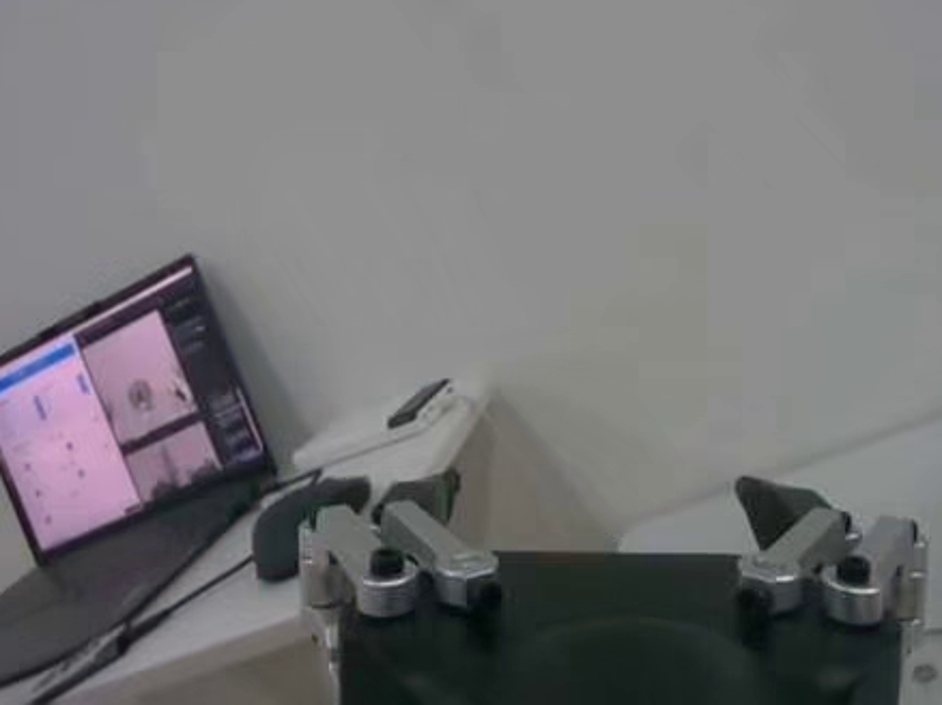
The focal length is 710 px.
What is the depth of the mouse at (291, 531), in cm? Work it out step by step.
True span ≈ 8.4 cm
Endpoints: (257, 566), (343, 479)
Span in pixels = √((343 − 257)² + (566 − 479)²) = 122 px
Depth = focal length × true span ÷ span in pixels = 710 × 8.4 ÷ 122 = 48.9 cm
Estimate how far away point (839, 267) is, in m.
0.645
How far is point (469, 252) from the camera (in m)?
0.697
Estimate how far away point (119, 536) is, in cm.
77.6
